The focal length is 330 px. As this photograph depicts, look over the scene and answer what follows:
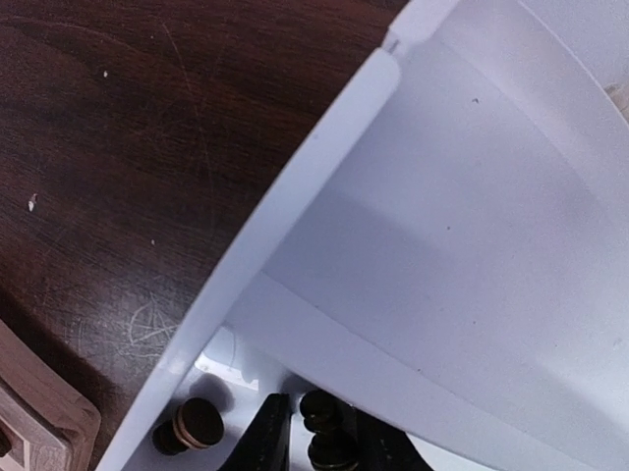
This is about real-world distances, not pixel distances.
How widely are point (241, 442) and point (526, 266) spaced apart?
90 millimetres

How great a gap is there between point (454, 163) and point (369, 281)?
38mm

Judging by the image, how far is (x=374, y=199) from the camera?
8.2 centimetres

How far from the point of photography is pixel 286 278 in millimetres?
86

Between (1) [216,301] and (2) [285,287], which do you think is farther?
(2) [285,287]

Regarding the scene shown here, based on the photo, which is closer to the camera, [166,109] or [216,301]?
[216,301]

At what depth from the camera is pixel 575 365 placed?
3.60 inches

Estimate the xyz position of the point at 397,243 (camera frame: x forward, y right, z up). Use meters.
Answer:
(0.084, 0.020, -0.003)

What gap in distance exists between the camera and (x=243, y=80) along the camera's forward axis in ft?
0.27

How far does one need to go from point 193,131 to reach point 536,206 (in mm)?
98

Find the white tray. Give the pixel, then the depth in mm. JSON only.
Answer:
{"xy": [442, 196], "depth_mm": 82}

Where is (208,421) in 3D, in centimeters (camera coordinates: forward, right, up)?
(8.8, -3.4, -5.8)

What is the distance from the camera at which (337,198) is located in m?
0.08

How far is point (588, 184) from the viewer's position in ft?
0.25

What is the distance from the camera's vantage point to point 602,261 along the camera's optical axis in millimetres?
84

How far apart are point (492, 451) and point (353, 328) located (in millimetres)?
55

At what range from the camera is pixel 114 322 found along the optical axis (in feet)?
0.31

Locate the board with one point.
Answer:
(39, 413)
